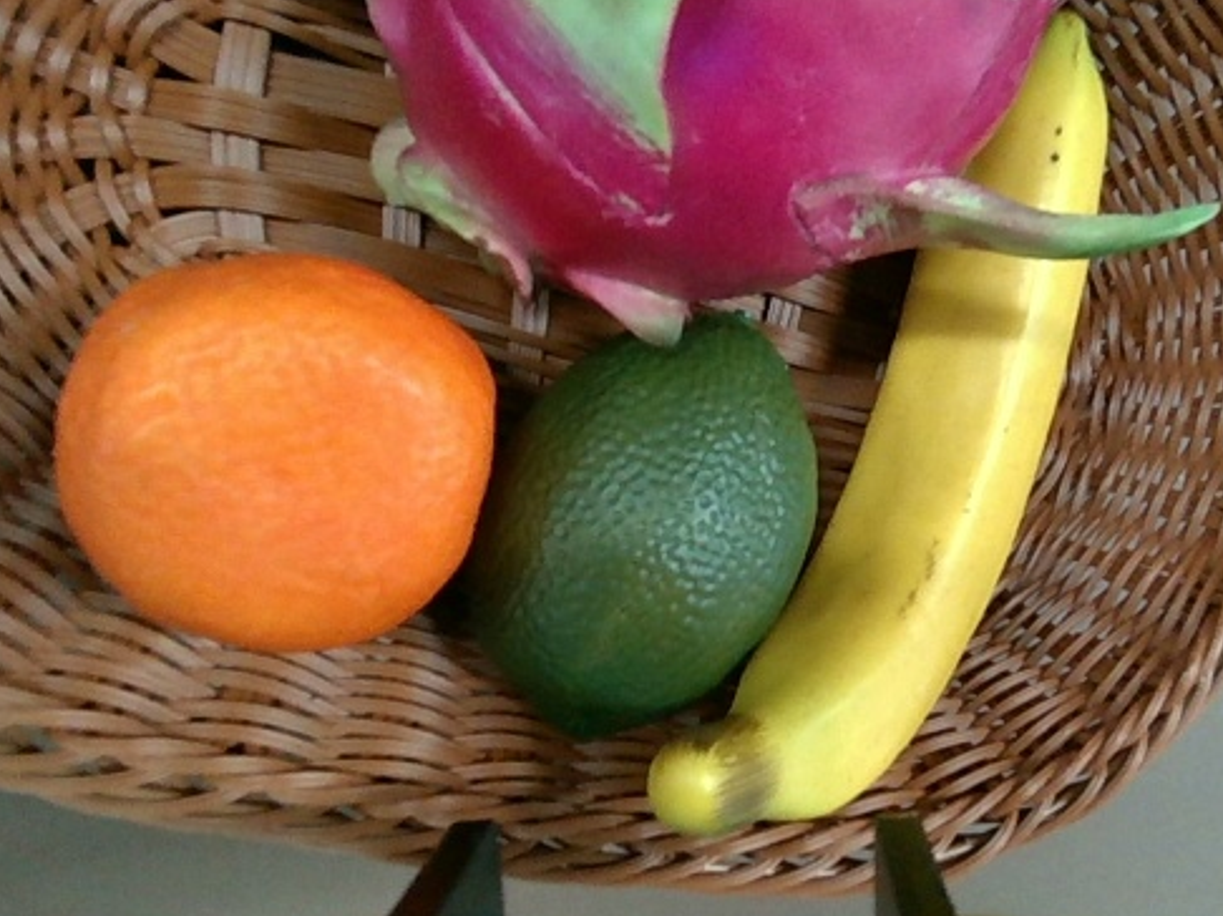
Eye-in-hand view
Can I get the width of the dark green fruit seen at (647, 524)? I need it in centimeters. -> Best guess: 7.8 centimeters.
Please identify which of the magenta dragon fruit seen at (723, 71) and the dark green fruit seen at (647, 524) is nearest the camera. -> The magenta dragon fruit.
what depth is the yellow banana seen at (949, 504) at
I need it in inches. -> That's 8.2 inches.
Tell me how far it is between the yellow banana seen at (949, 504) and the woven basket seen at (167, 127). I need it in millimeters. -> Roughly 177 millimeters.
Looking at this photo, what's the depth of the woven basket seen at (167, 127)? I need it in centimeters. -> Depth: 19.3 centimeters.
